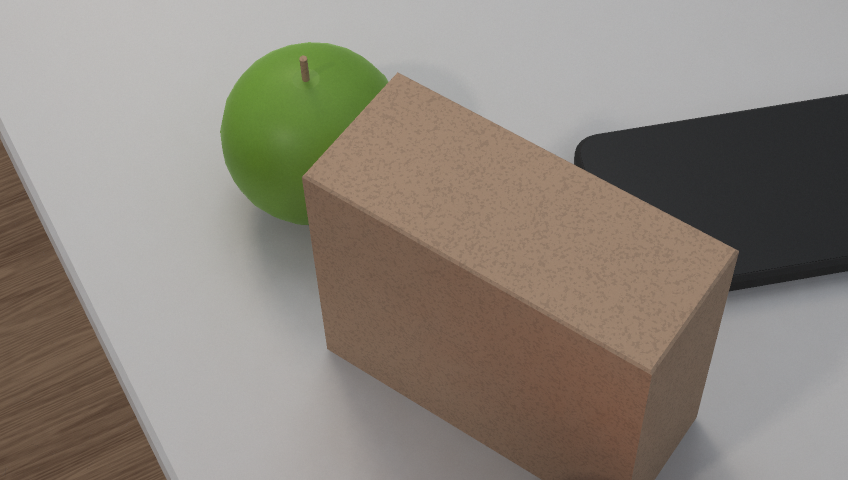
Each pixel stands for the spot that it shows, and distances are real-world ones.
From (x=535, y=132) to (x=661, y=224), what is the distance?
14.8cm

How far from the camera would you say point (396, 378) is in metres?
0.500

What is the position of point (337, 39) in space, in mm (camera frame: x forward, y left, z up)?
(594, 33, 76)

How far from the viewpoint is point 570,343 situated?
1.358 feet

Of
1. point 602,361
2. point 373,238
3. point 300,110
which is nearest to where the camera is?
point 602,361

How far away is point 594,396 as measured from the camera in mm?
427

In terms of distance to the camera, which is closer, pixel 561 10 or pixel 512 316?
pixel 512 316

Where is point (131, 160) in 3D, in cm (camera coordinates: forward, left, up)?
(56.4, 10.5, 2.9)

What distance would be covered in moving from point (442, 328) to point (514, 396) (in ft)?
0.096

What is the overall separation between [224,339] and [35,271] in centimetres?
120.3

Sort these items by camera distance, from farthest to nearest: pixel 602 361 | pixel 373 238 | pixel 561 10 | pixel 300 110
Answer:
1. pixel 561 10
2. pixel 300 110
3. pixel 373 238
4. pixel 602 361

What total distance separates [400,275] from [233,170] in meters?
0.099

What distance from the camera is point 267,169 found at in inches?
19.97

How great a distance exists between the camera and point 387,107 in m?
0.451

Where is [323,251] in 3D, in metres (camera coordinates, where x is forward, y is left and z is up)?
(0.465, 0.030, -0.003)

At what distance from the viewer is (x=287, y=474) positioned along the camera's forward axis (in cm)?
49.2

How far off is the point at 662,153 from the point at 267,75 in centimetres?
14.2

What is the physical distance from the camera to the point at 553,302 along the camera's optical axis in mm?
412

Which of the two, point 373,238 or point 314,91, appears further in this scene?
point 314,91

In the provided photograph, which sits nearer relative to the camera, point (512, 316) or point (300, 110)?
point (512, 316)

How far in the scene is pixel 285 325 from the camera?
1.717 ft

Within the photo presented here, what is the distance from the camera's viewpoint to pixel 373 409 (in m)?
0.505

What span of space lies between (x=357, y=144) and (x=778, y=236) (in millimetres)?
165
